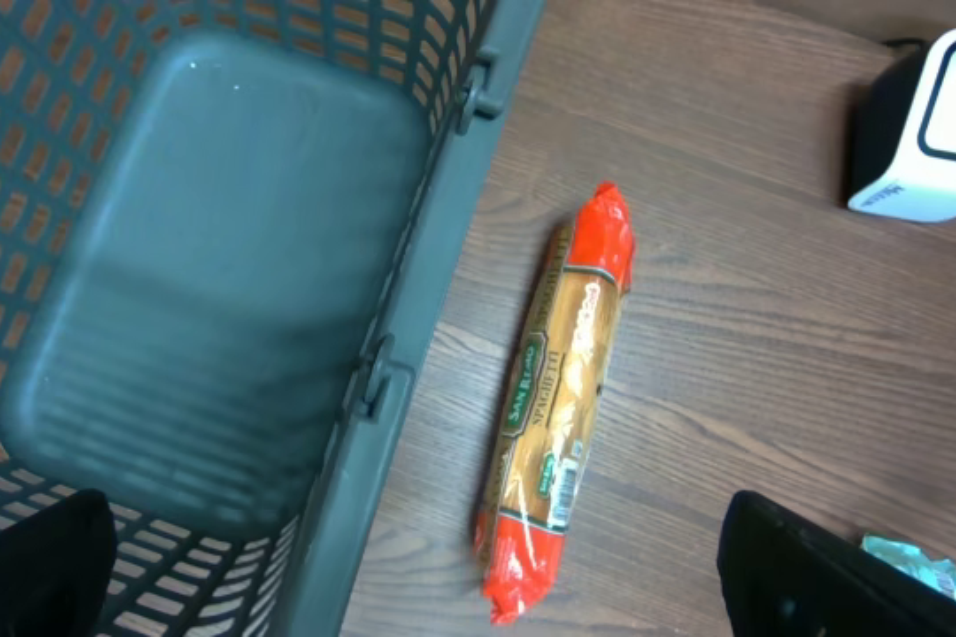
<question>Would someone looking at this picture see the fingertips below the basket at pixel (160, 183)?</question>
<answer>Yep.</answer>
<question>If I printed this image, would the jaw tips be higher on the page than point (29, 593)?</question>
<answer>Yep.</answer>
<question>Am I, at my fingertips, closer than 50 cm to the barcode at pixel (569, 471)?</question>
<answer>Yep.</answer>
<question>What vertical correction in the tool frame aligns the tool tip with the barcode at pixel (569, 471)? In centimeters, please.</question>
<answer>Down 19.2 cm.</answer>
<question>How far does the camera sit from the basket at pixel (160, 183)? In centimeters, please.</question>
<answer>Approximately 44.1 cm.</answer>
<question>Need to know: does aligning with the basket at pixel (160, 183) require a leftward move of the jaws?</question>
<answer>Yep.</answer>
